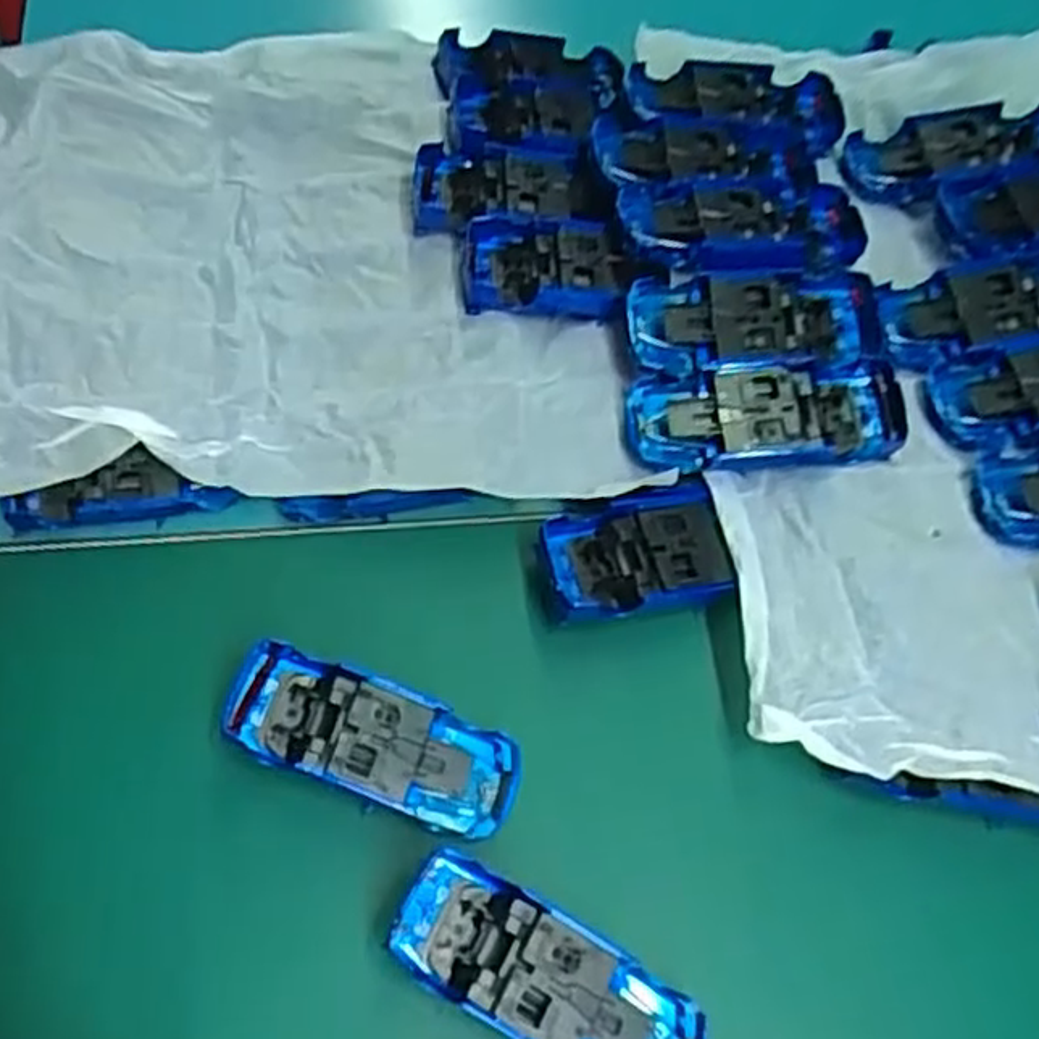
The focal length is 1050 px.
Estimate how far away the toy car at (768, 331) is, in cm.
54.0
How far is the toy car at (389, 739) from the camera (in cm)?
47.4
